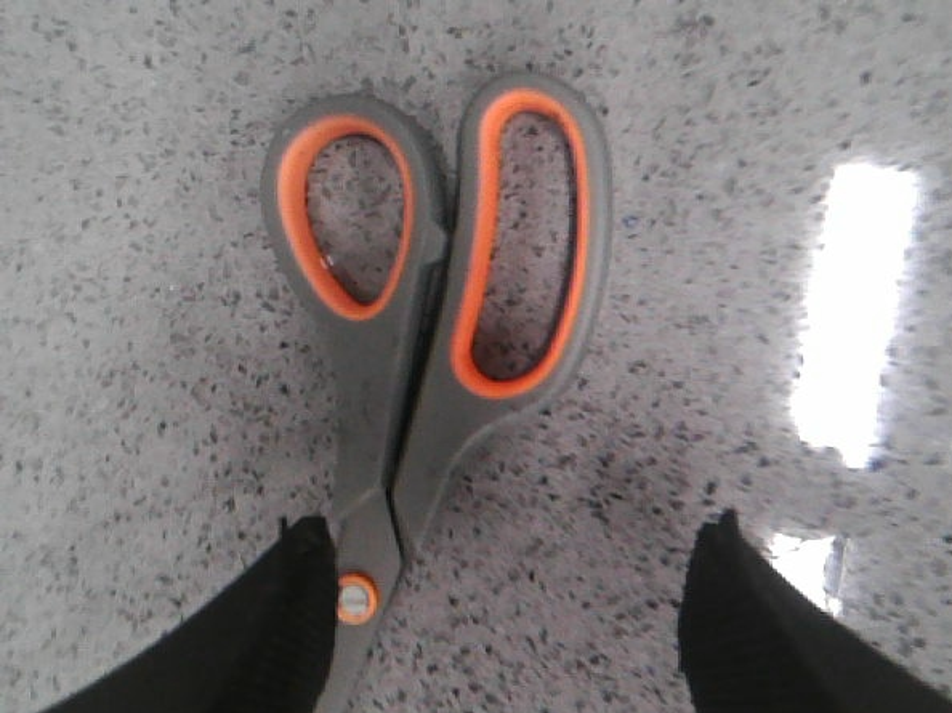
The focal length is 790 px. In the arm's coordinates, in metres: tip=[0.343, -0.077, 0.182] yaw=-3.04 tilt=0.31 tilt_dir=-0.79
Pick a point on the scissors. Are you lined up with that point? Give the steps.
Scissors: at (419, 399)
Going straight down, the gripper lands at: (563, 465)
Offset right in the image ≈ -0.032 m
Offset up in the image ≈ 0.014 m
Image right, in the arm's axes = (cos(yaw), sin(yaw)) = (cos(-3.04), sin(-3.04)) = (-0.995, -0.101)
Image up, in the arm's axes = (-sin(yaw), cos(yaw)) = (0.101, -0.995)
Move = offset right × image right + offset up × image up = -0.032 × (-0.995, -0.101) + 0.014 × (0.101, -0.995) = (0.033, -0.011) m
Goal = tip + move = (0.343, -0.077) + (0.033, -0.011) = (0.376, -0.088) m
Distance to move = √(0.033² + (-0.011)²) = 0.035 m
Lined up (within 0.02 m)? 0.035 ≥ 0.02, so no
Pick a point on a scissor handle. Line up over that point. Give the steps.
Scissor handle: at (460, 401)
Going straight down, the gripper lands at: (563, 465)
Offset right in the image ≈ -0.023 m
Offset up in the image ≈ 0.015 m
Image right, in the arm's axes = (cos(yaw), sin(yaw)) = (cos(-3.04), sin(-3.04)) = (-0.995, -0.101)
Image up, in the arm's axes = (-sin(yaw), cos(yaw)) = (0.101, -0.995)
Move = offset right × image right + offset up × image up = -0.023 × (-0.995, -0.101) + 0.015 × (0.101, -0.995) = (0.024, -0.013) m
Goal = tip + move = (0.343, -0.077) + (0.024, -0.013) = (0.367, -0.090) m
Distance to move = √(0.024² + (-0.013)²) = 0.027 m
Lined up before the move (within 0.02 m)? 0.027 ≥ 0.02, so no
